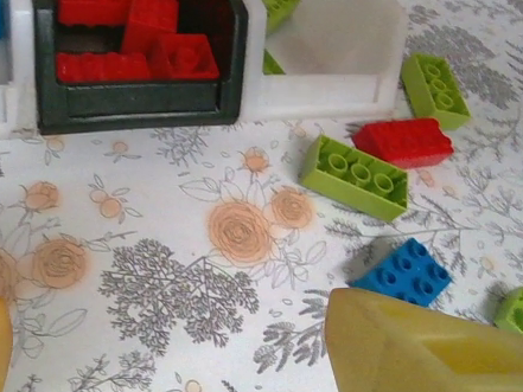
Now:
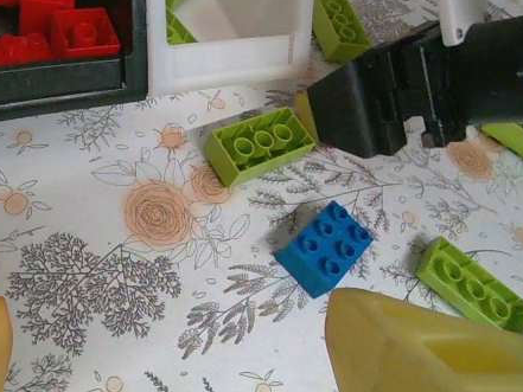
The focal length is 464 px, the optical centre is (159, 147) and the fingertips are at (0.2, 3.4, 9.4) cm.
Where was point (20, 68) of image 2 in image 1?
[127, 84]
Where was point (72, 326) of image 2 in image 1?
[157, 327]
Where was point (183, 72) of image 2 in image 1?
[272, 101]
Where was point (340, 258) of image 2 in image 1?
[418, 295]
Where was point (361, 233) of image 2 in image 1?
[440, 273]
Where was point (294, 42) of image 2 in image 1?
[381, 82]
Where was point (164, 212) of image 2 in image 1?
[245, 231]
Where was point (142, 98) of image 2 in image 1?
[231, 122]
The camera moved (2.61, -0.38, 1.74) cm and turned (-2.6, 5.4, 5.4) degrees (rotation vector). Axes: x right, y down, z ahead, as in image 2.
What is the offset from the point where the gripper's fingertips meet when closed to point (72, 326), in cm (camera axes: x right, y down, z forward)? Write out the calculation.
Match in image 1: (157, 327)
Lens distortion: small
Without the rotation = (157, 327) rotated by (2.6, -5.4, -5.4) degrees = (129, 305)
Disparity in x = 129 - 72 = 57 px
Pixels from centre = 129 - 159 = -30 px
Depth = (focal length · move right - pixels from centre · move ahead) / disparity = (464 · 2.61 - (-30) · 1.74) / 57 = (1211.04 - (-52.2)) / 57 = 1263.24 / 57 = 22.2 cm
Right of the camera = (x - centre x) · depth / focal length = (72 - 159) · 22.2 / 464 = -4.2 cm
Down from the camera = (y - centre y) · depth / focal length = (326 - 147) · 22.2 / 464 = 8.6 cm
Offset = (right, down, depth) - fingertips = (-4.2, 8.6, 22.2) - (0.2, 3.4, 9.4) = (-4.4, 5.2, 12.8) cm
Between the fingers? no
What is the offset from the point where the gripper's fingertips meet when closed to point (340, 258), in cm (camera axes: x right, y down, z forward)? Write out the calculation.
Match in image 1: (418, 295)
Lens distortion: small
Without the rotation = (418, 295) rotated by (2.6, -5.4, -5.4) degrees = (372, 244)
Disparity in x = 372 - 340 = 32 px
Pixels from centre = 372 - 159 = 213 px
Depth = (focal length · move right - pixels from centre · move ahead) / disparity = (464 · 2.61 - 213 · 1.74) / 32 = (1211.04 - 370.62) / 32 = 840.42 / 32 = 26.3 cm
Right of the camera = (x - centre x) · depth / focal length = (340 - 159) · 26.3 / 464 = 10.3 cm
Down from the camera = (y - centre y) · depth / focal length = (258 - 147) · 26.3 / 464 = 6.3 cm
Offset = (right, down, depth) - fingertips = (10.3, 6.3, 26.3) - (0.2, 3.4, 9.4) = (10.1, 2.9, 16.9) cm
Between the fingers? no
